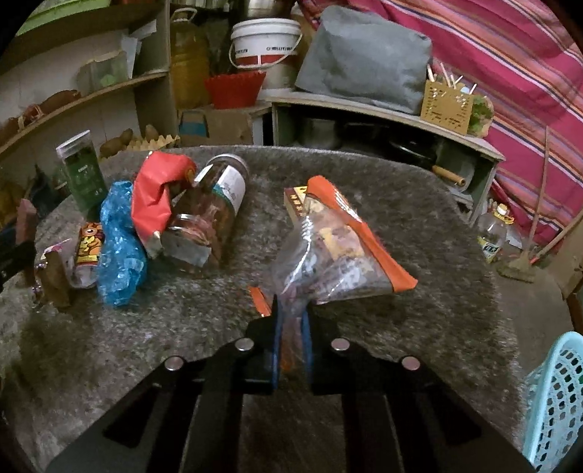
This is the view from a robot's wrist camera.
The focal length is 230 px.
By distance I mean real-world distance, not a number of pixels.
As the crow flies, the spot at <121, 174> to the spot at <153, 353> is 377 mm.
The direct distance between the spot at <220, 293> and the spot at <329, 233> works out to 101 mm.
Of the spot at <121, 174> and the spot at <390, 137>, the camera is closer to the spot at <121, 174>.
